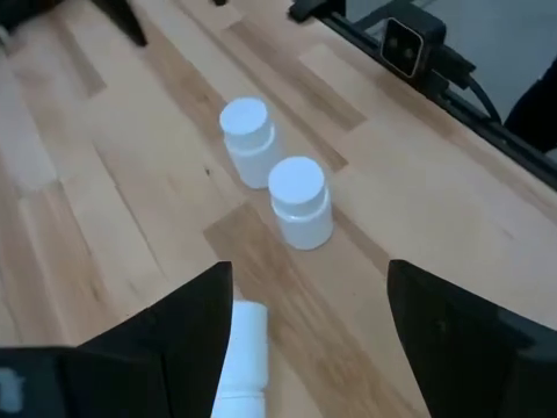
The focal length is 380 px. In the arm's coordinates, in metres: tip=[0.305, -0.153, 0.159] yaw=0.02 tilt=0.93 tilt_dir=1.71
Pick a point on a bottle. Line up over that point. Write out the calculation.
Bottle: pixel (298, 191)
Spot straight below the gripper: (337, 375)
Error right in the image ≈ -0.013 m
Error up in the image ≈ 0.094 m
Image right, in the arm's axes = (cos(yaw), sin(yaw)) = (cos(0.02), sin(0.02)) = (1.000, 0.020)
Image up, in the arm's axes = (-sin(yaw), cos(yaw)) = (-0.020, 1.000)
Move = error right * image right + error up * image up = -0.013 * (1.000, 0.020) + 0.094 * (-0.020, 1.000) = (-0.015, 0.094) m
Goal = tip + move = (0.305, -0.153) + (-0.015, 0.094) = (0.290, -0.059) m
Distance to move = sqrt((-0.015)^2 + 0.094^2) = 0.095 m
Lined up before the move (within 0.02 m)? 0.095 >= 0.02, so no
